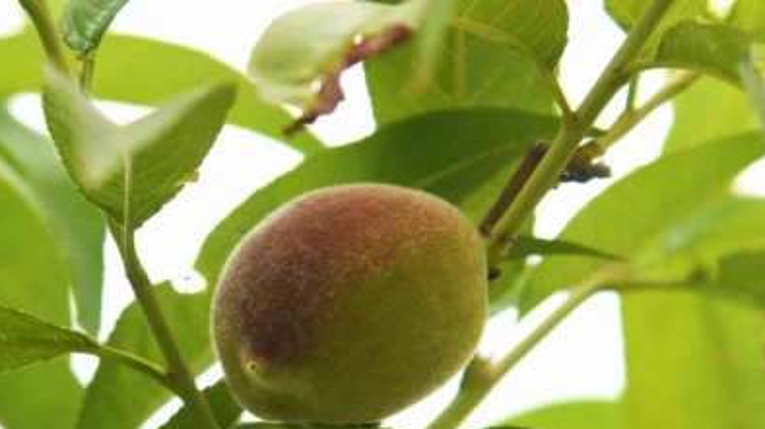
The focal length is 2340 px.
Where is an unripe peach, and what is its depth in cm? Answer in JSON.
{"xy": [350, 305], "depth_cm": 31.8}
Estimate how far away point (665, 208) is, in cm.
41.7
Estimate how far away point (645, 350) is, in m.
0.451
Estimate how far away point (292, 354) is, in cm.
32.0
